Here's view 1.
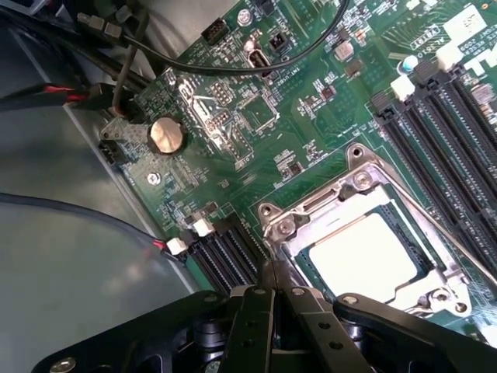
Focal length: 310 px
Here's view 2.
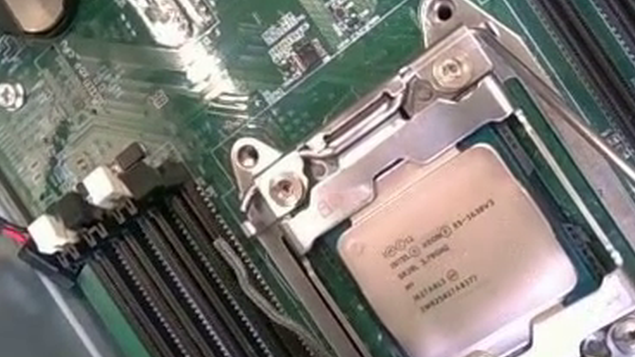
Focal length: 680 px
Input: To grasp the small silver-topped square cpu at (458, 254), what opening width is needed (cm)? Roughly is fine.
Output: 4cm
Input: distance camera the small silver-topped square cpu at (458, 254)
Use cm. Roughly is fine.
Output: 15cm
